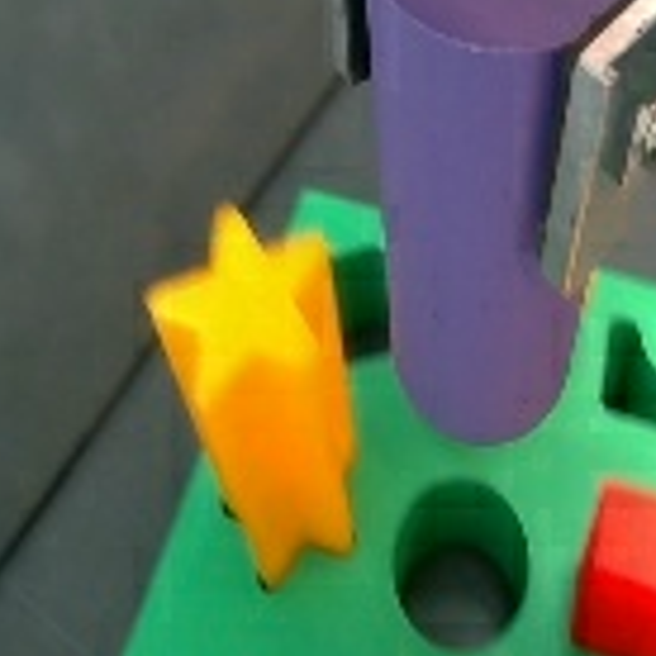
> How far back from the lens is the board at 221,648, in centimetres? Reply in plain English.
In camera coordinates, the board at 221,648 has a depth of 28.0 cm.
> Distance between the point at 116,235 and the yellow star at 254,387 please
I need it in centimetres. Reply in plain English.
The distance of the point at 116,235 from the yellow star at 254,387 is about 20.1 cm.
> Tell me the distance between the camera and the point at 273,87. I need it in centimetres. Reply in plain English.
From the viewpoint of this photo, the point at 273,87 is 45.1 cm away.
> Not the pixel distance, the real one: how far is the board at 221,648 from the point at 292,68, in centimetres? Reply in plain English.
The Euclidean distance from the board at 221,648 to the point at 292,68 measures 27.3 cm.
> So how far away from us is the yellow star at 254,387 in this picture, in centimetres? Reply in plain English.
Looking through the camera, the yellow star at 254,387 is about 22.2 cm away.
